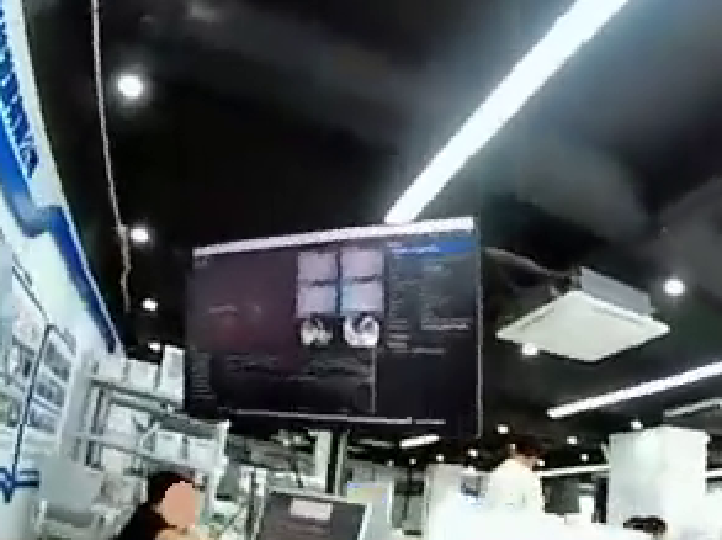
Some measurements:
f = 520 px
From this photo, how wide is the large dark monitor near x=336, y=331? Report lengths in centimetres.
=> ~32.6 cm
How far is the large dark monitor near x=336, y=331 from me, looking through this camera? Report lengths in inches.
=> ~34.8 in
